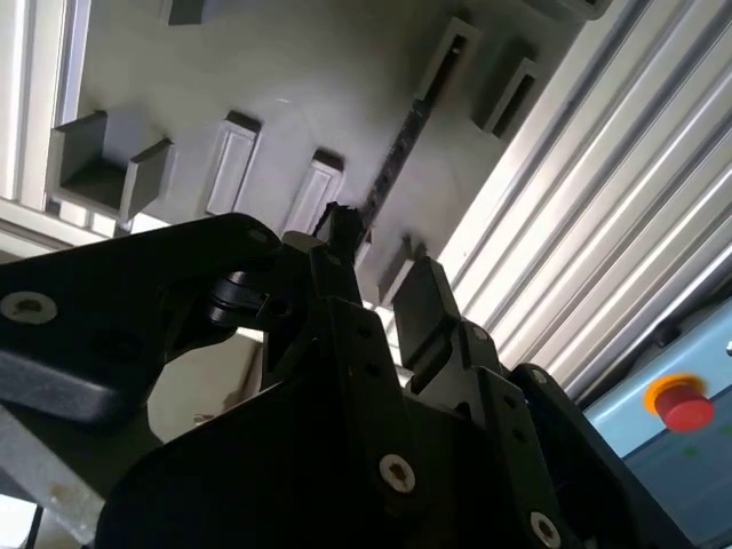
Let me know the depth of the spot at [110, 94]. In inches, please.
Somewhere near 8.8 inches.
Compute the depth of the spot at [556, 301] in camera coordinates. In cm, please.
About 29.5 centimetres.
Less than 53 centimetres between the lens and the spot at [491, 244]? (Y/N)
Y
